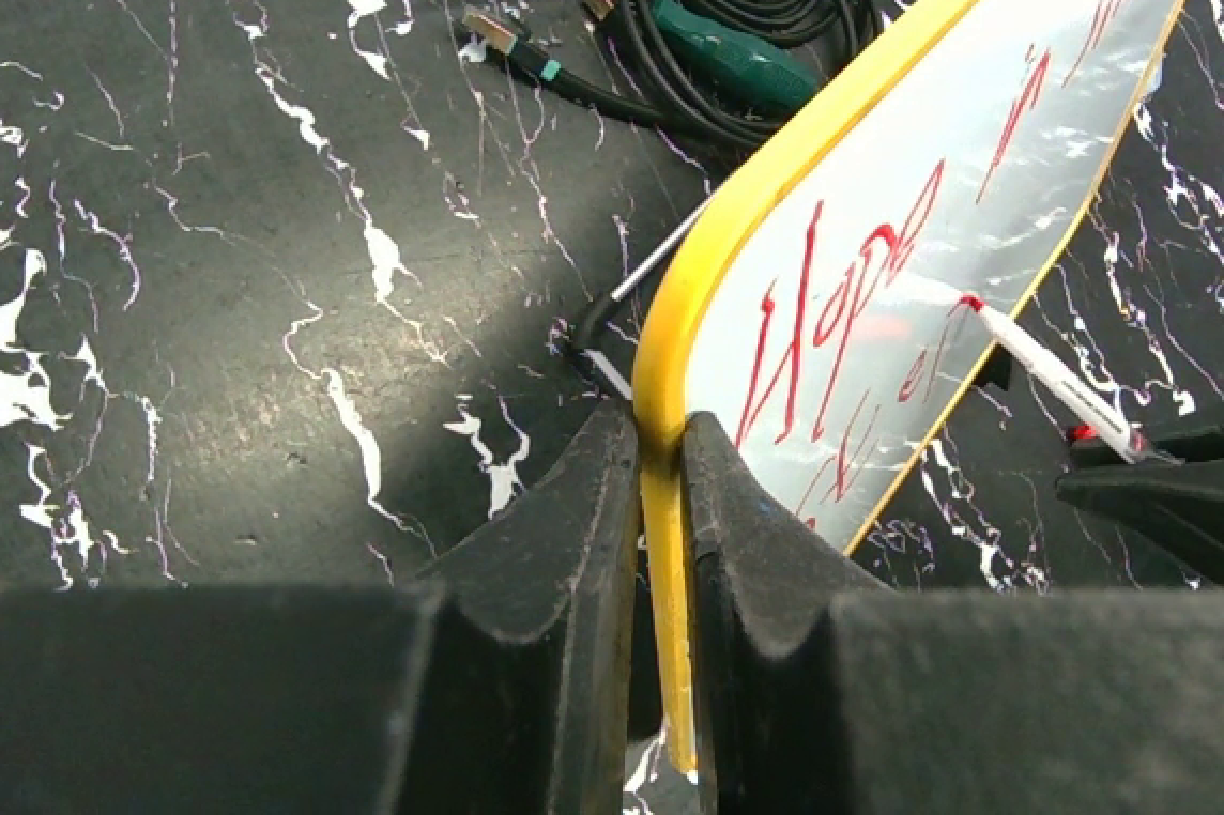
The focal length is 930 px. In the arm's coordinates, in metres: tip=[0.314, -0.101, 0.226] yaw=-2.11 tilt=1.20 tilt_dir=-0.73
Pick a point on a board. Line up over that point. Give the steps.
Board: at (812, 279)
Where the gripper would land: (397, 505)
Error right in the image ~ 0.025 m
Error up in the image ~ 0.024 m
Image right, in the arm's axes = (cos(yaw), sin(yaw)) = (cos(-2.11), sin(-2.11)) = (-0.513, -0.858)
Image up, in the arm's axes = (-sin(yaw), cos(yaw)) = (0.858, -0.513)
Move = error right * image right + error up * image up = 0.025 * (-0.513, -0.858) + 0.024 * (0.858, -0.513) = (0.008, -0.034) m
New position = tip + move = (0.314, -0.101) + (0.008, -0.034) = (0.322, -0.135) m
Distance to move = sqrt(0.008**2 + (-0.034)**2) = 0.035 m
Lined up to begin with (within 0.02 m)? 0.035 >= 0.02, so no
